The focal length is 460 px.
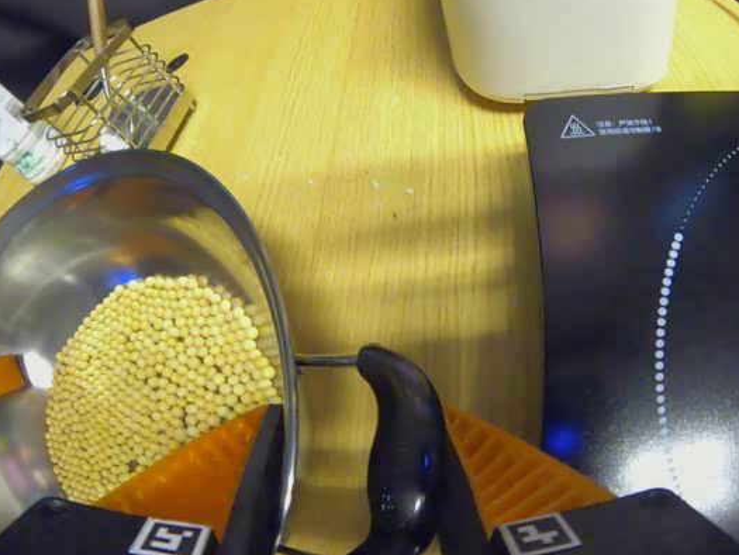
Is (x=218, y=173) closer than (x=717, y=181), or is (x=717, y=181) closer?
(x=717, y=181)

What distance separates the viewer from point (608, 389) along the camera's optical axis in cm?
12.3

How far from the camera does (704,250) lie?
0.416 ft

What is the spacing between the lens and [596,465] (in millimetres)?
115

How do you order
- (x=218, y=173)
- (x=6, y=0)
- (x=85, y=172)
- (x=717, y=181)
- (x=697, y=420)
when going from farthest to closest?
(x=6, y=0), (x=218, y=173), (x=85, y=172), (x=717, y=181), (x=697, y=420)

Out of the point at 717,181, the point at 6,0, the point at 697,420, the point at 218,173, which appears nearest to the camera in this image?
the point at 697,420

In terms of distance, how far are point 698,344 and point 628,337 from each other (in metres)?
0.03

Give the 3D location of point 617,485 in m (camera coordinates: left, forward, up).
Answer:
(-0.075, 0.109, -0.074)

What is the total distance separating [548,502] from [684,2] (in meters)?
0.38

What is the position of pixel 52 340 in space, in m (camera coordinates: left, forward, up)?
(0.196, 0.233, -0.053)

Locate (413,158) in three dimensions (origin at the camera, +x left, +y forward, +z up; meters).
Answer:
(-0.024, 0.237, 0.072)

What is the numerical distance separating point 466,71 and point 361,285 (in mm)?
142

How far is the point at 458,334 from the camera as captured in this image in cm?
19.1

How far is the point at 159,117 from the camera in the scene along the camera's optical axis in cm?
29.4

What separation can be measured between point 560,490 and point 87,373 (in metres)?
0.24

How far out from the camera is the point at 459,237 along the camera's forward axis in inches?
8.25

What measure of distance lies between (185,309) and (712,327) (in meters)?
0.23

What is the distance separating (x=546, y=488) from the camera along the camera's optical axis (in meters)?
0.09

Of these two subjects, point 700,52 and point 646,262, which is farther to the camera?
point 700,52

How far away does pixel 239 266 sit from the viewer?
0.648 ft

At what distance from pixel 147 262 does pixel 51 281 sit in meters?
0.07

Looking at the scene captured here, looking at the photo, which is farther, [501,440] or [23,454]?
[23,454]

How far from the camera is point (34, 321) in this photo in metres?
0.23
